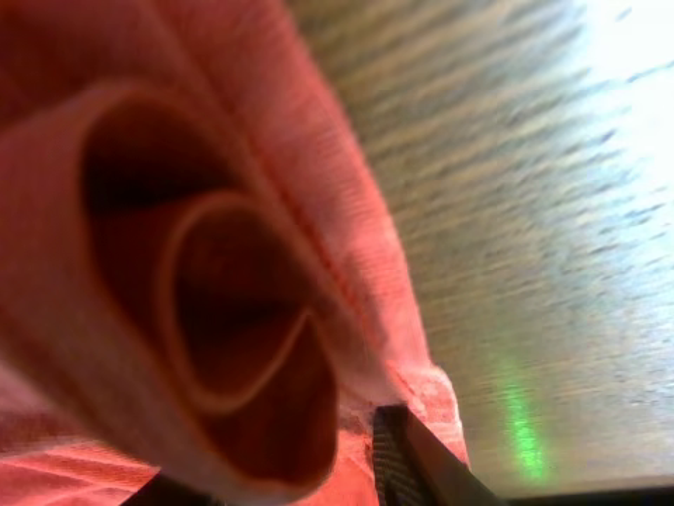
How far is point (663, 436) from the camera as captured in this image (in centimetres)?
12.4

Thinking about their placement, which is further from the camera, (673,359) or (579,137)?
(673,359)

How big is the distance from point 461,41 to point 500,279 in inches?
1.45

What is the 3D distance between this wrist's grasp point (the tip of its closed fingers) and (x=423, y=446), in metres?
0.030

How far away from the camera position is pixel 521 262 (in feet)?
0.205

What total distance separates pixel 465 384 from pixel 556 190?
0.056m

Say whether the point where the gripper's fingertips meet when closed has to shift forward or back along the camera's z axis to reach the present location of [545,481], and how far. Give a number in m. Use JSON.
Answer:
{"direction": "forward", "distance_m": 0.071}

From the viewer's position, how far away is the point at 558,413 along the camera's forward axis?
0.362 ft

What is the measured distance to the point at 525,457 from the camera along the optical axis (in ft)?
0.460

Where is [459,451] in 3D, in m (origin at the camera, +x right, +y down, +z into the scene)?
(0.035, 0.058, 0.133)

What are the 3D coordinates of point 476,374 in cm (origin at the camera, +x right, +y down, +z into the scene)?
(2.8, 2.4, 9.2)

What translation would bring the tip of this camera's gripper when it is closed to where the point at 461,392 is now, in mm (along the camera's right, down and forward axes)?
(32, -5, 4)

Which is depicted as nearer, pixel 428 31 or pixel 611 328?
pixel 428 31

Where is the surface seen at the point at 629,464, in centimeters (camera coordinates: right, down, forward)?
(9.1, 6.6, 14.6)

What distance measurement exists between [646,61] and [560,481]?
0.549ft

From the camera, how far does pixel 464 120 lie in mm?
44

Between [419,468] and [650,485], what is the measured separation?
15.3cm

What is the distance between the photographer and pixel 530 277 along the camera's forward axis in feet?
0.214

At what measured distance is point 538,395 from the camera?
10.1cm

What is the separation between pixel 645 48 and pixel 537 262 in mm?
30

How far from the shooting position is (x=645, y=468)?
0.495ft

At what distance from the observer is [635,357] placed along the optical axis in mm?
86

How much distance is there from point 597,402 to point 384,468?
0.176 ft
